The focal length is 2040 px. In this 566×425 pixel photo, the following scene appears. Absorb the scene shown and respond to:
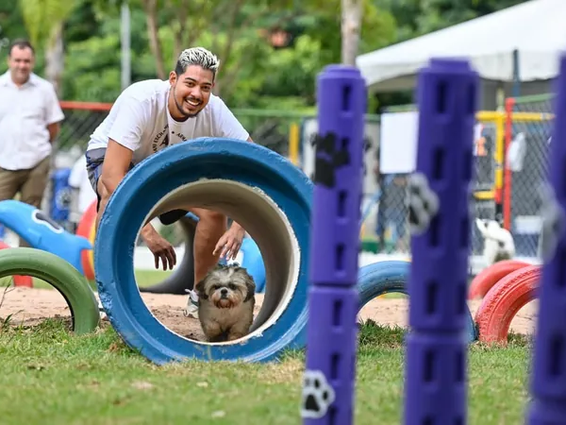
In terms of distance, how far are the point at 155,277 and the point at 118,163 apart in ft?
30.3

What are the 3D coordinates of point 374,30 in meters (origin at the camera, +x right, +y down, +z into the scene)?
(1.41, -2.78, 31.35)

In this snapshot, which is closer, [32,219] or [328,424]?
[328,424]

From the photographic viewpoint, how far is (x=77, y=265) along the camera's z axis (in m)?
17.0

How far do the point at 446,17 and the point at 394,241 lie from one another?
23965mm

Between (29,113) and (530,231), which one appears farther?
(530,231)

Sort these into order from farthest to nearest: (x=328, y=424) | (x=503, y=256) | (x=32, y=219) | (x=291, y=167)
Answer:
(x=503, y=256) > (x=32, y=219) > (x=291, y=167) > (x=328, y=424)

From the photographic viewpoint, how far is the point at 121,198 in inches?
368

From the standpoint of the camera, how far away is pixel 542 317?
4.67 m

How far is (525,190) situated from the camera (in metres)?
24.5

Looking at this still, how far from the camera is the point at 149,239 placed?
10.6 m

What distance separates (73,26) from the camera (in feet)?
181

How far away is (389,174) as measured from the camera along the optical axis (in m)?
25.5

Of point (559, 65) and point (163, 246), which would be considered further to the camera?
point (163, 246)

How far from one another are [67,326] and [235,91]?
39.0 m

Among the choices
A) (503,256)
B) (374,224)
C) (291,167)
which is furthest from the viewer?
(374,224)

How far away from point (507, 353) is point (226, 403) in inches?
122

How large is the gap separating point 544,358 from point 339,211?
1.68m

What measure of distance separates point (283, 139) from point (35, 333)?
618 inches

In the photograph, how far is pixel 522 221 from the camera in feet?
79.6

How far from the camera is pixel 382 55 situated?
24.9 meters

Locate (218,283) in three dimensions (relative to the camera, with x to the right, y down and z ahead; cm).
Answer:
(-34, 38, 1075)

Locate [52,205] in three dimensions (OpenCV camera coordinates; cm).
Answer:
(-286, -9, 2529)
